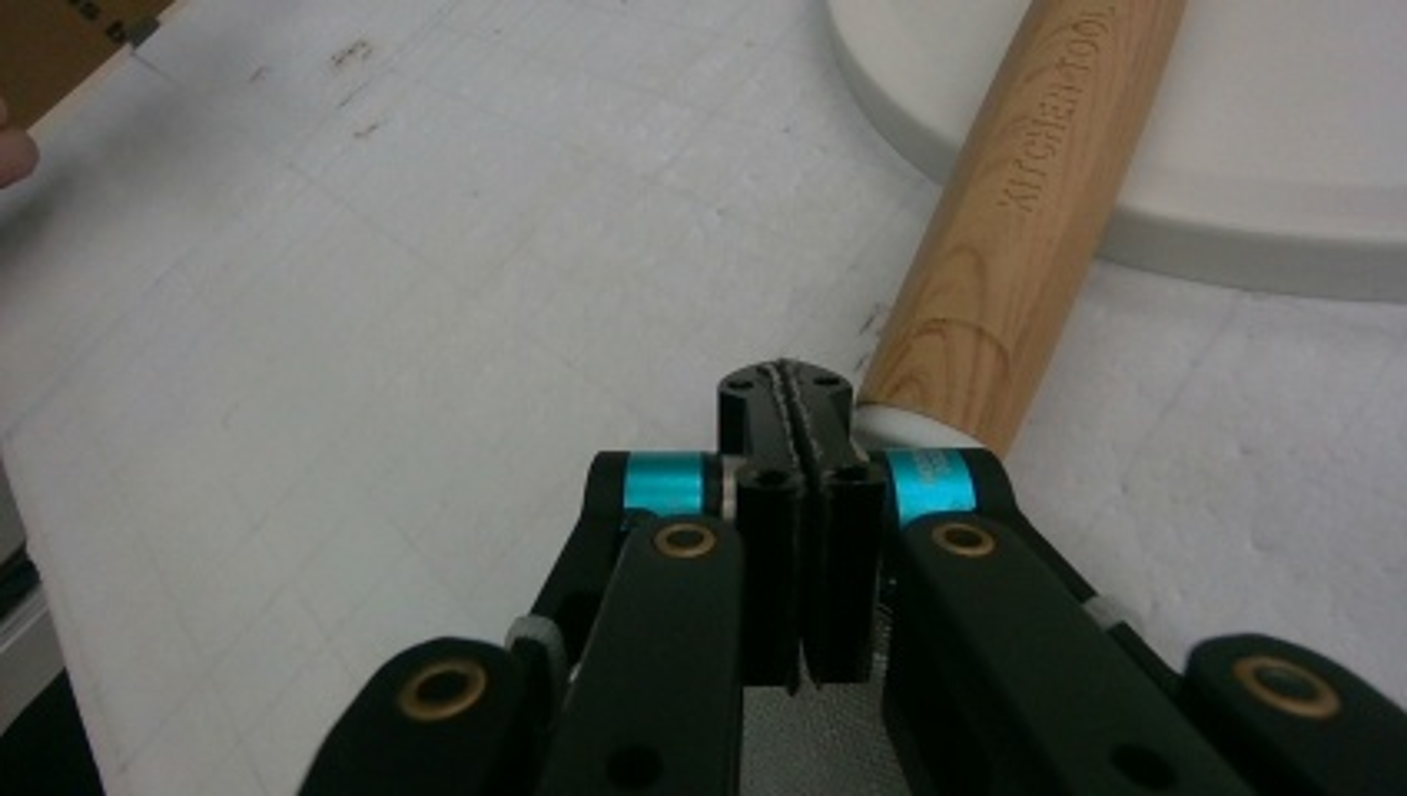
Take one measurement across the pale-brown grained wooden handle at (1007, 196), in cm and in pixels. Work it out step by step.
Actual size ≈ 2.4 cm
Endpoints: (953, 173), (1100, 235)
Size in the image = √((1100 - 953)² + (235 - 173)²) = 160 px
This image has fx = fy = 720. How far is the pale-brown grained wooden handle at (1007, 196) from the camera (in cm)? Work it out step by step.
Depth = focal length × actual size / size in the image = 720 × 2.4 / 160 = 10.8 cm
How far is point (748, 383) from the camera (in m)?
0.101
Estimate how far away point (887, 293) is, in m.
0.134
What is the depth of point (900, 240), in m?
0.138
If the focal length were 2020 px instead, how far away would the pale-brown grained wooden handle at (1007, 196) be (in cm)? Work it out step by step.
Depth = focal length × actual size / size in the image = 2020 × 2.4 / 160 = 30.3 cm
